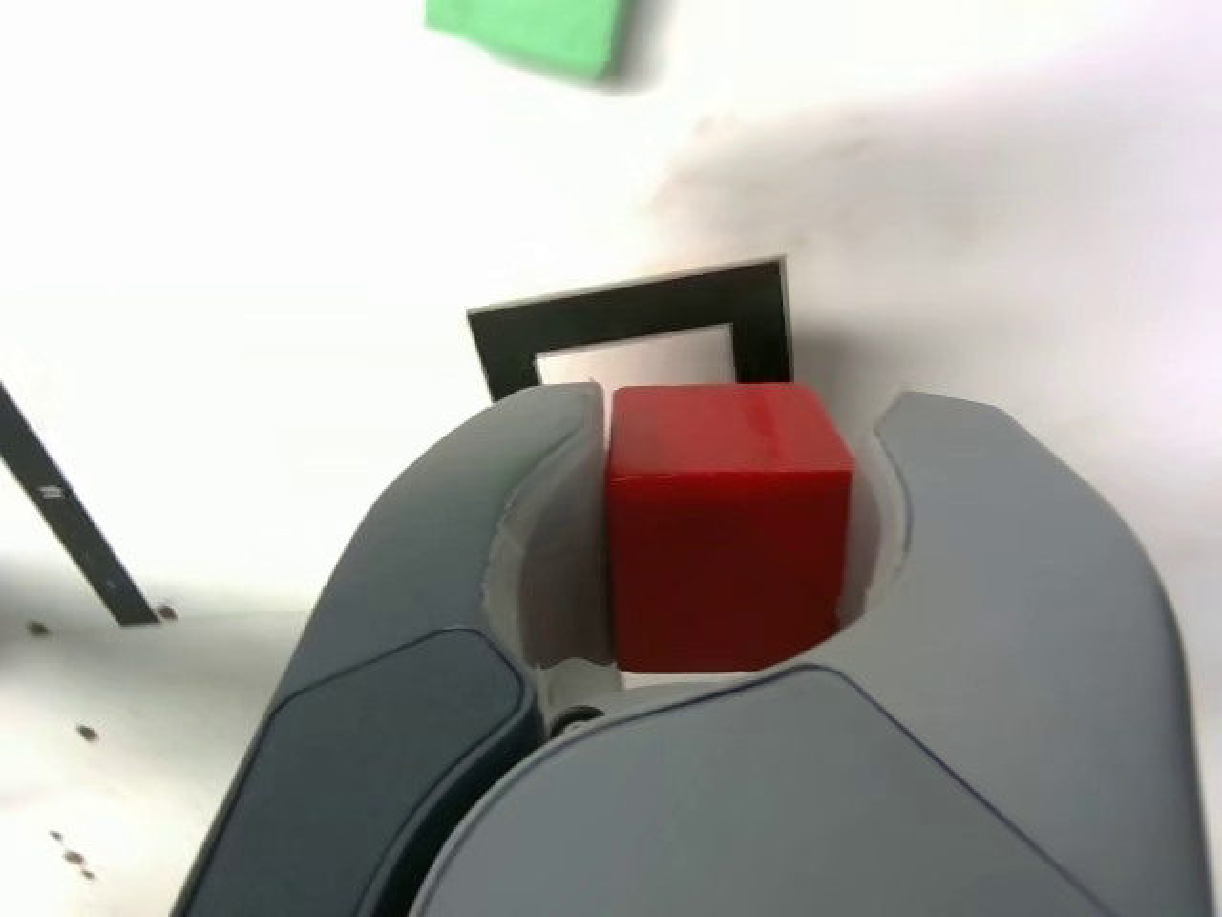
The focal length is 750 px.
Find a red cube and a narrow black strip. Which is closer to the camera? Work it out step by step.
Red cube: at (728, 476), depth ≈ 11.1 cm
Narrow black strip: at (739, 297), depth ≈ 22.3 cm
Comparison: 11.1 < 22.3
Answer: red cube
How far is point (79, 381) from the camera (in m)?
0.255
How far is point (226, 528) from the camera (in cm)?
28.3
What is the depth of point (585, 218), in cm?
21.5
